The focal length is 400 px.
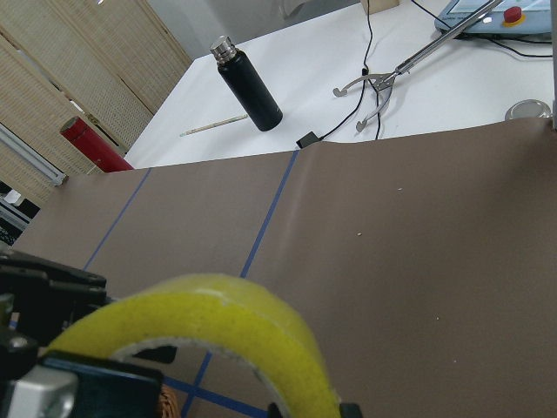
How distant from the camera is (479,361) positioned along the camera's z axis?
35.5 cm

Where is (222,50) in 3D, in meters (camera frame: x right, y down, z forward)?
(-0.118, -0.328, 0.842)

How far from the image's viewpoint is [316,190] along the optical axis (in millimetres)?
598

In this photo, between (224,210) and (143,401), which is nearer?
(143,401)

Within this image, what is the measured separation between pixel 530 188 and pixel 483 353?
0.625 ft

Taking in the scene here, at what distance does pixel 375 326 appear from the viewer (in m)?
0.423

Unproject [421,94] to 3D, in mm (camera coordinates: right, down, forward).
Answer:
(275, -218, 773)

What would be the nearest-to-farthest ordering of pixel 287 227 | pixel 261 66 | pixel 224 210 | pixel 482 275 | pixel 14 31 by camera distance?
pixel 482 275, pixel 287 227, pixel 224 210, pixel 261 66, pixel 14 31

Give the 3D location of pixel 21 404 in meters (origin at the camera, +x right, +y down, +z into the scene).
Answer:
(-0.079, 0.061, 0.123)

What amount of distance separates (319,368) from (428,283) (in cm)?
32.5

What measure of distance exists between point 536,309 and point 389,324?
133mm

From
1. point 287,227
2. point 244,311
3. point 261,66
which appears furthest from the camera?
point 261,66

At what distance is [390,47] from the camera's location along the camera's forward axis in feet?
3.035

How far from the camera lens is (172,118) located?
1282mm

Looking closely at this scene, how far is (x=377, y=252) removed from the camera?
1.568 ft

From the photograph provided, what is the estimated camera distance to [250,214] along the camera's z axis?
639mm

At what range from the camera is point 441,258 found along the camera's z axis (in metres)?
0.433

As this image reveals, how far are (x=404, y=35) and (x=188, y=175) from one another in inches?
23.20

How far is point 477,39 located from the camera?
789mm

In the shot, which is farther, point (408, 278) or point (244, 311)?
point (408, 278)

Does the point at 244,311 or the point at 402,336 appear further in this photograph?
the point at 402,336

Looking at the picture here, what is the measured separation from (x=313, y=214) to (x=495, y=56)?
1.587 ft

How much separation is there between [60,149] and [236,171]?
1.111 metres
